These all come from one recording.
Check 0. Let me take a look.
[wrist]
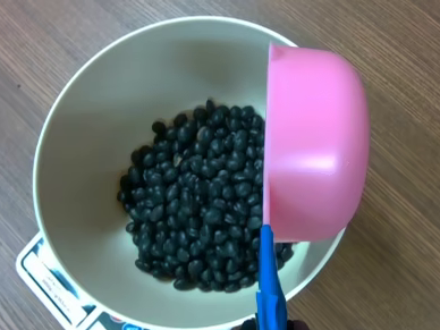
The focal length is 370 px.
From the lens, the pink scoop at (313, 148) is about 12.3 cm away.
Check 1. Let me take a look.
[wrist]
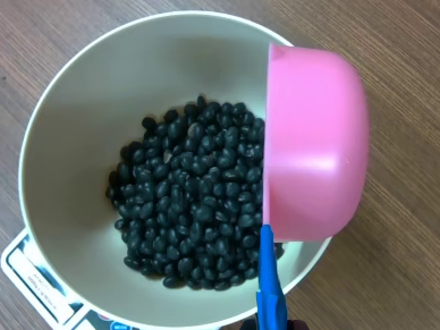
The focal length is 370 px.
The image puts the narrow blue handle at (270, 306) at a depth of 7.9 cm.
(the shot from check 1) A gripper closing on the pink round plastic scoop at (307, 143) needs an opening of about 3.7 cm.
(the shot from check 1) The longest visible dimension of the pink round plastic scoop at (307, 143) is 7.1 cm.
